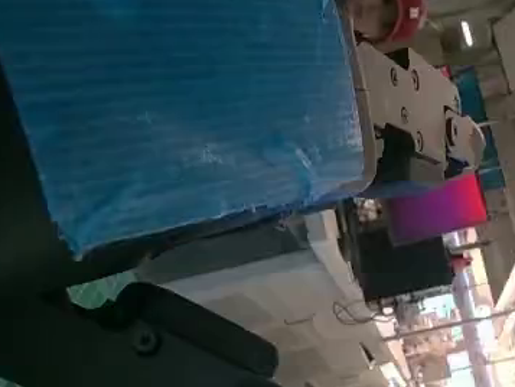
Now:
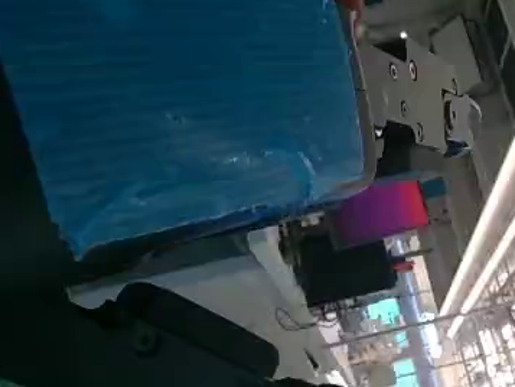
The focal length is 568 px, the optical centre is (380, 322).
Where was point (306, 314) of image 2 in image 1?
[363, 308]
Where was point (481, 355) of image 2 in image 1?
out of view
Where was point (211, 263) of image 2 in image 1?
[272, 259]
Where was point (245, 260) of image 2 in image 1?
[305, 256]
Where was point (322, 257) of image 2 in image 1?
[379, 253]
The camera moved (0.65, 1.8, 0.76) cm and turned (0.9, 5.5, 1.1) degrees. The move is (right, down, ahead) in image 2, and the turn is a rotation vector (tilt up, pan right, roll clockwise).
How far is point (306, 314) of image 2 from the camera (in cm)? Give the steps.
In image 1: (363, 308)
Lens distortion: small
Without the rotation = (363, 308) rotated by (-0.9, -5.5, -1.1) degrees = (308, 318)
Shift in y = 318 - 314 = 4 px, too small to triangulate
Depth ≈ 225.4 cm
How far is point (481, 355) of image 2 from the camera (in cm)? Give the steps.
In image 1: out of view, so can't triangulate
Depth ≈ 543.3 cm
